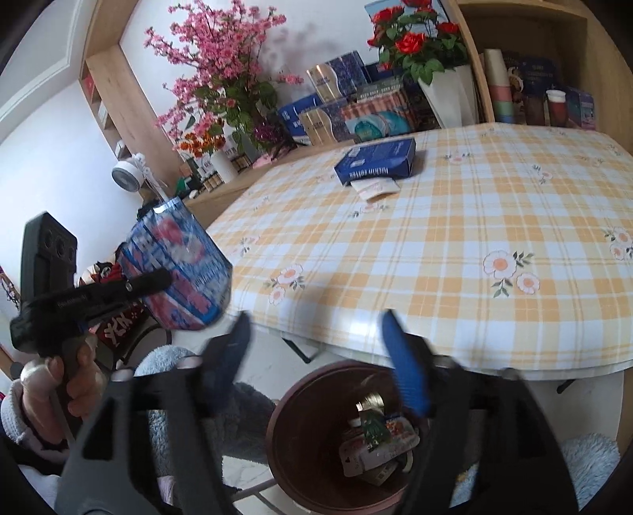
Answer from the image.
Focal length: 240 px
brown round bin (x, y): (293, 444)
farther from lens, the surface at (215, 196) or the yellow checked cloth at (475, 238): the surface at (215, 196)
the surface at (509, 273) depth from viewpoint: 0.19 meters
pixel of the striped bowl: no striped bowl in view
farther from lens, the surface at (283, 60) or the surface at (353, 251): the surface at (283, 60)
